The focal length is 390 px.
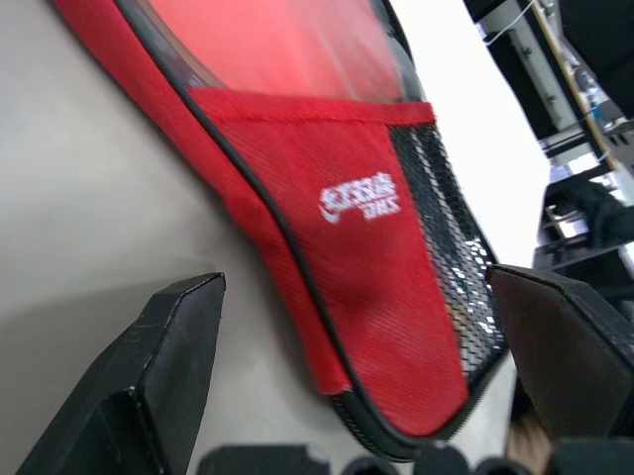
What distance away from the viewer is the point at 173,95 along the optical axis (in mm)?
103

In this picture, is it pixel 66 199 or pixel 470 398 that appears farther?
pixel 470 398

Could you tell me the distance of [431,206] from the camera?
0.567 feet

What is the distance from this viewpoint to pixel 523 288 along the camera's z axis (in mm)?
88

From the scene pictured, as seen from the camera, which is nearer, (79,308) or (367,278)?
(79,308)

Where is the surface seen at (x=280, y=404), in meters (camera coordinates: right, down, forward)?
(-0.010, 0.045, 0.107)

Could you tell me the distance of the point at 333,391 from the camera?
10.9 centimetres

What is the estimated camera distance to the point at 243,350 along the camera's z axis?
0.341 feet

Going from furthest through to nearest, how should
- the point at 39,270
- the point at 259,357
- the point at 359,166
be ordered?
the point at 359,166, the point at 259,357, the point at 39,270

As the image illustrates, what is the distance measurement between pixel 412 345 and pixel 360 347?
2.4 cm

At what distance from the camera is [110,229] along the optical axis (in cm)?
9.4

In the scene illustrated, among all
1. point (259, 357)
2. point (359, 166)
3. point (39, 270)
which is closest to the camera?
point (39, 270)

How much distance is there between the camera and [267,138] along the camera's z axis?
115 millimetres

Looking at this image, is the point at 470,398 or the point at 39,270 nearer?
the point at 39,270

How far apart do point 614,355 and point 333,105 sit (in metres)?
0.115

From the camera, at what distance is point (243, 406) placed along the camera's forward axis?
10.0 cm

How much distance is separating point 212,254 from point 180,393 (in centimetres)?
4.3

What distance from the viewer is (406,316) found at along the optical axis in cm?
13.2

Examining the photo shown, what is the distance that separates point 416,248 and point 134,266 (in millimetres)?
99

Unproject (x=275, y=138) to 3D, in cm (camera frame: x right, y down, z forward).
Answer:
(-1.2, -3.0, 11.7)

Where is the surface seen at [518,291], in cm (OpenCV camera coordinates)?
(4.7, 1.2, 9.0)

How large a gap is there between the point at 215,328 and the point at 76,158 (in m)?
0.053
